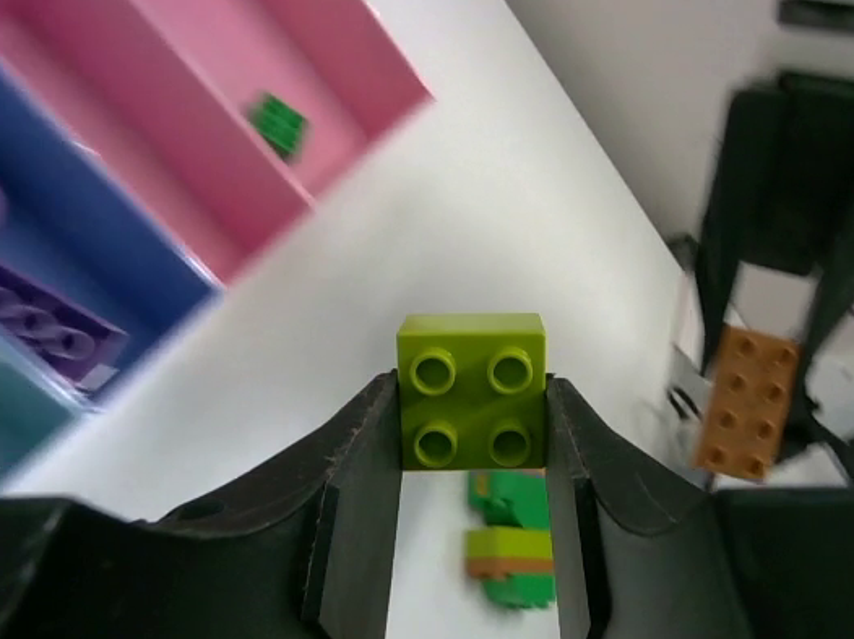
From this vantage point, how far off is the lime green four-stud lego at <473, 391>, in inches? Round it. ~5 inches
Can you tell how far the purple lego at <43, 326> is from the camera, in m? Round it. ~0.27 meters
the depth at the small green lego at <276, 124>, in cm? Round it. ~39 centimeters
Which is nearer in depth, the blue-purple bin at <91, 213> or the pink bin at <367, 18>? the blue-purple bin
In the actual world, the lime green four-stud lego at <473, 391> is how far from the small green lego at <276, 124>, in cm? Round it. ~32 centimeters
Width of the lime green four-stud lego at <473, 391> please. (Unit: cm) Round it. ~3 centimeters
